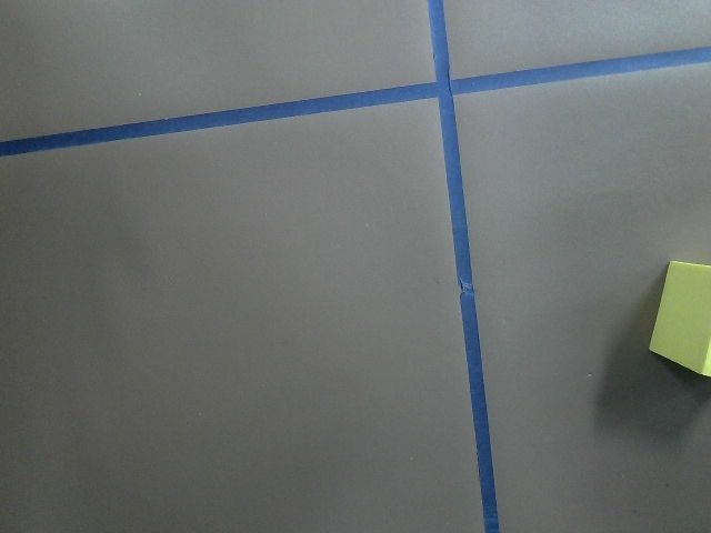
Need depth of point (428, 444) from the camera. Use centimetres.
~36.2 cm
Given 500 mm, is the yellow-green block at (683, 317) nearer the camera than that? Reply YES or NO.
YES
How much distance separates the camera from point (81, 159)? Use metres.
~0.356 m
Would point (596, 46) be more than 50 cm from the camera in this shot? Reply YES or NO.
NO
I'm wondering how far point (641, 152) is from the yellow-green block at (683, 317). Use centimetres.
~11.0 cm
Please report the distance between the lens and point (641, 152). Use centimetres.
~34.2 cm
